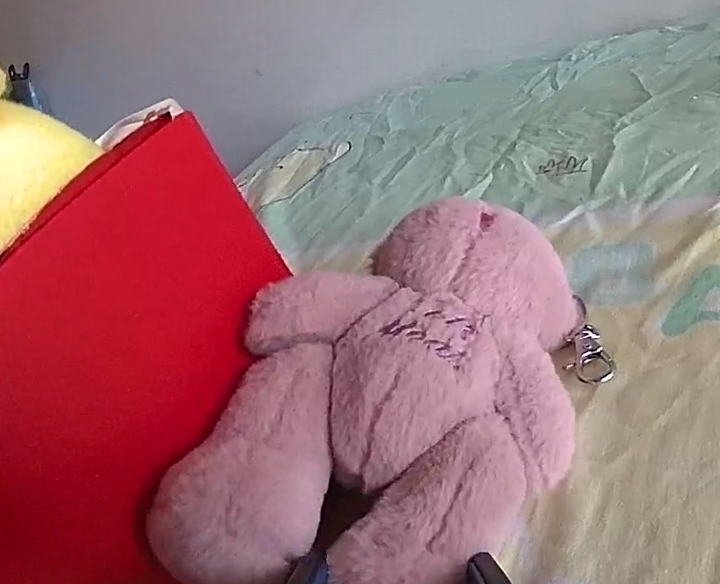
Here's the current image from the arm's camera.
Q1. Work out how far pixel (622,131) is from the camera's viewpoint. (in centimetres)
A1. About 33.3 cm.

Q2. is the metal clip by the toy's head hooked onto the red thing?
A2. No, the clip is lying loose on the sheet, on the other side of the toy from the red thing.

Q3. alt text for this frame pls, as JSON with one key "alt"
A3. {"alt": "Pink plush toy with a metal clip lying on a green and cream sheet beside a red box or bag"}

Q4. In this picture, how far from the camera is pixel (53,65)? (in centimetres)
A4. About 86.5 cm.

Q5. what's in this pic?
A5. A pink plush toy with a metal clip lies on a green and cream printed sheet, leaning against a red box or bag with something fuzzy and yellow behind it.

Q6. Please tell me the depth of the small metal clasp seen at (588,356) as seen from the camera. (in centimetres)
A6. About 20.1 cm.

